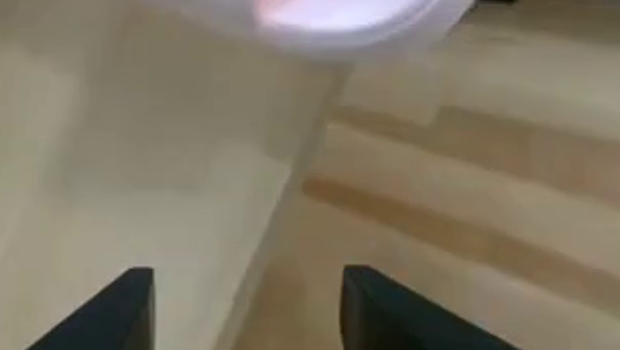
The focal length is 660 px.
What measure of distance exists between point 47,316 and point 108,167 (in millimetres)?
62

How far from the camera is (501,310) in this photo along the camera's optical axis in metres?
0.33

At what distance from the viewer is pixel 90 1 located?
277 mm

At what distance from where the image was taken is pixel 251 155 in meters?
0.23

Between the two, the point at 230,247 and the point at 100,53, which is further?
the point at 100,53

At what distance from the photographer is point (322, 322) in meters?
0.36

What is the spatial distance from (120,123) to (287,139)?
74mm

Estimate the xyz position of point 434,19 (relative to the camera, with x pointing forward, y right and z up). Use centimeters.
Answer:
(18.4, 3.2, 4.1)

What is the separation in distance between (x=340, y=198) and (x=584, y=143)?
11.9cm

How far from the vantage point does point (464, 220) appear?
34.4cm

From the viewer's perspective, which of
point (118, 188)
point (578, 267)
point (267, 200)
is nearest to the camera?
point (267, 200)

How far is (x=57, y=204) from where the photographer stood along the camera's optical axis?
0.25m

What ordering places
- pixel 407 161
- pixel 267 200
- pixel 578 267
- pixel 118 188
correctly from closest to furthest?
pixel 267 200
pixel 118 188
pixel 578 267
pixel 407 161

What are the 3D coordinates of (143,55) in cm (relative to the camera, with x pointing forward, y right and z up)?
(25.7, -6.7, 4.7)

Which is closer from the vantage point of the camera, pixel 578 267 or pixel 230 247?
pixel 230 247

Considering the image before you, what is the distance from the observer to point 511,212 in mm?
336

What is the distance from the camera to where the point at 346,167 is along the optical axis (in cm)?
37.4

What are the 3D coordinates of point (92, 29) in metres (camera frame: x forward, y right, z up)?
(0.272, -0.093, 0.062)

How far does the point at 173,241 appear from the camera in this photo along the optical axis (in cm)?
22.8

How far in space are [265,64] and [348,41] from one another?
4.7 centimetres

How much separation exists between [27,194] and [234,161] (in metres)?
0.10

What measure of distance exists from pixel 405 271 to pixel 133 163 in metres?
0.16

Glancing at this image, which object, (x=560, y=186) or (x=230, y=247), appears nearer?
(x=230, y=247)
